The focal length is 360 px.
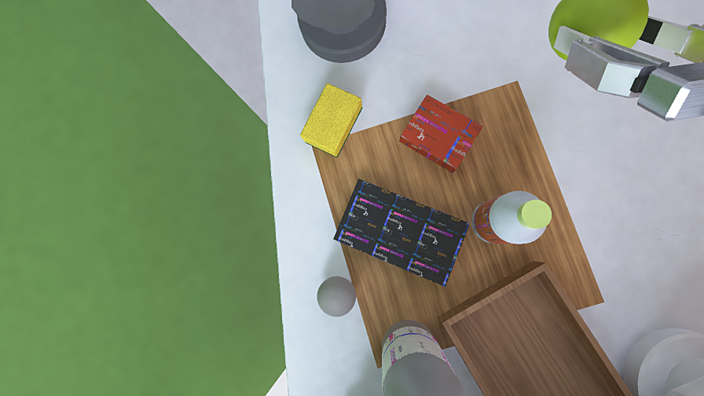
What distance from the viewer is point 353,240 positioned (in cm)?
50.4

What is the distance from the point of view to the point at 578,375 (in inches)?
18.82

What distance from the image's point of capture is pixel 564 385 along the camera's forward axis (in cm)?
47.8

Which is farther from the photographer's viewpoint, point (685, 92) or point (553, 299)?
point (553, 299)

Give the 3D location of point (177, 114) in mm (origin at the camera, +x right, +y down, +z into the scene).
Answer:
(-329, -158, 680)

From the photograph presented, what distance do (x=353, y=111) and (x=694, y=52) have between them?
0.356 metres

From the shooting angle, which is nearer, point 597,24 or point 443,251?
point 597,24

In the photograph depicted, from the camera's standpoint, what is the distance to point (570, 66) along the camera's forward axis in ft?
1.011

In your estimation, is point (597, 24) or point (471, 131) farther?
point (471, 131)

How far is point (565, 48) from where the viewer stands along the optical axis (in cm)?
33.7

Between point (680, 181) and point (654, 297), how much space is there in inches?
6.53

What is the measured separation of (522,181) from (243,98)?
122.6cm

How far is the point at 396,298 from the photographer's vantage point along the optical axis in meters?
0.511

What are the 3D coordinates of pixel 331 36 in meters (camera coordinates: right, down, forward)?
(-0.031, -0.238, 0.529)

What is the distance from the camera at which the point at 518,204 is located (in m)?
0.393

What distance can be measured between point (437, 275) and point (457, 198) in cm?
11.6

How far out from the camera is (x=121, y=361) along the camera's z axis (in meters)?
0.469
